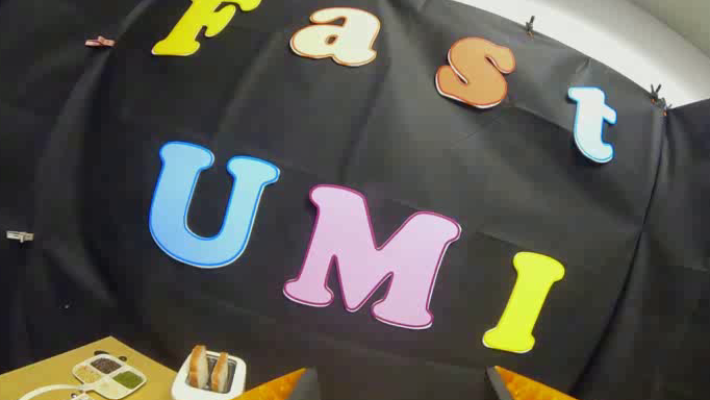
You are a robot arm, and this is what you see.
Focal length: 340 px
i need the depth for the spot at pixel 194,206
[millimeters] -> 712 millimeters
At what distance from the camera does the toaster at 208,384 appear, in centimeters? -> 46.2 centimeters
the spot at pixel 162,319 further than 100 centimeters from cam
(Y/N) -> N
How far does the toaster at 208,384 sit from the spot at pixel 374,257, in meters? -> 0.438 meters
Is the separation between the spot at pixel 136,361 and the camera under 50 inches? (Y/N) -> Y
